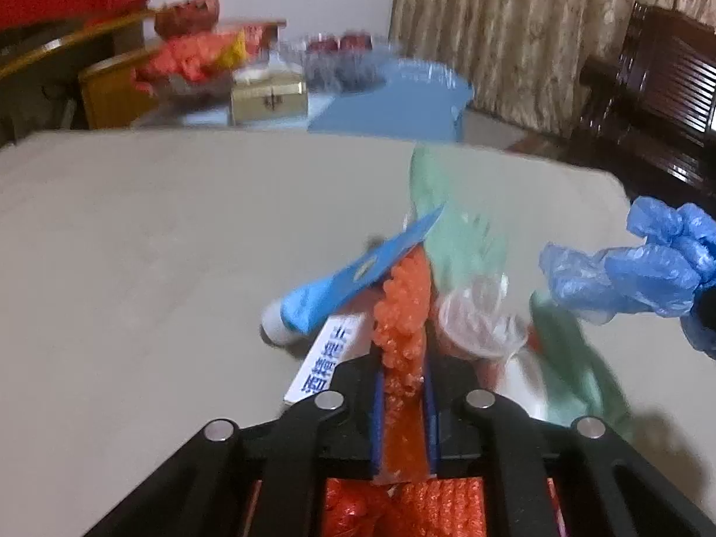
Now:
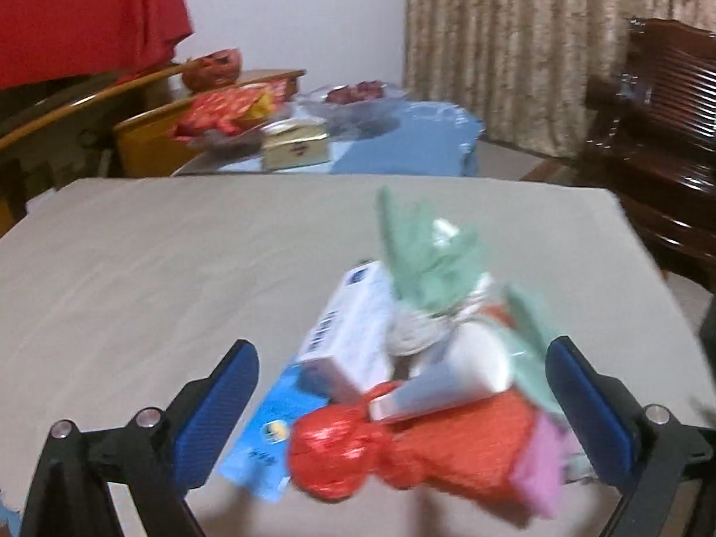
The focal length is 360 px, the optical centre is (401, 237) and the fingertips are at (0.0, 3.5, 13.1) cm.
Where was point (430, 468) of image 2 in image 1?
out of view
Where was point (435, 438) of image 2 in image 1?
[441, 502]
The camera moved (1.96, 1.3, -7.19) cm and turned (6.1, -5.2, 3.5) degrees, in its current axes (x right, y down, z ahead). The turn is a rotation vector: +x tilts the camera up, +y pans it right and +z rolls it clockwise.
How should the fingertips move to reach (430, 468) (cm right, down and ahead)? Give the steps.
Same point in image 1: out of view, so can't triangulate
Estimated depth ≈ 18.1 cm
Right of the camera ≈ 1.7 cm
Down from the camera ≈ 13.7 cm
From the fingertips = (right, down, depth) − fingertips = (1.7, 13.7, 18.1) − (0.0, 3.5, 13.1) = (1.7, 10.2, 5.0) cm
Is that point where the fingertips would close? no
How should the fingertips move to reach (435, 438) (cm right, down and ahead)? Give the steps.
Same point in image 1: (441, 502)
Lens distortion: too large to triangulate
Estimated depth ≈ 19.5 cm
Right of the camera ≈ 2.1 cm
Down from the camera ≈ 12.3 cm
From the fingertips = (right, down, depth) − fingertips = (2.1, 12.3, 19.5) − (0.0, 3.5, 13.1) = (2.1, 8.8, 6.4) cm
Is that point where the fingertips would close? no
